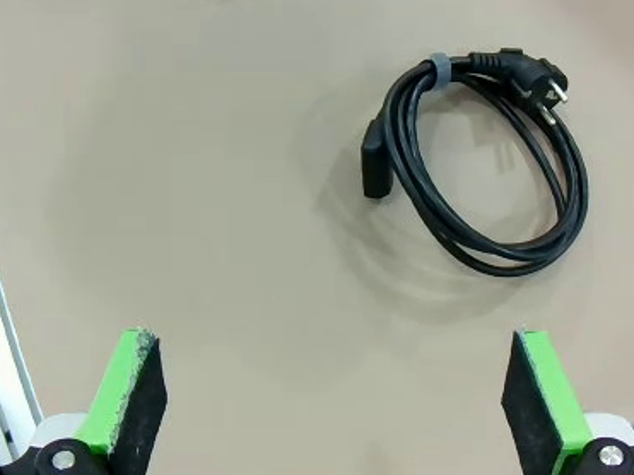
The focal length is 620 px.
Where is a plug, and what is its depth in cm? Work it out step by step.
Location: (375, 156)
Endpoints: (376, 118), (376, 199)
Size in pixels = 199 - 118 = 81 px
Physical size ≈ 4.8 cm
Distance = focal length × physical size / size in pixels = 620 × 4.8 / 81 = 36.7 cm
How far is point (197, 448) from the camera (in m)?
0.311
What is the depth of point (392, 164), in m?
0.358
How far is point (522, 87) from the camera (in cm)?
37.8
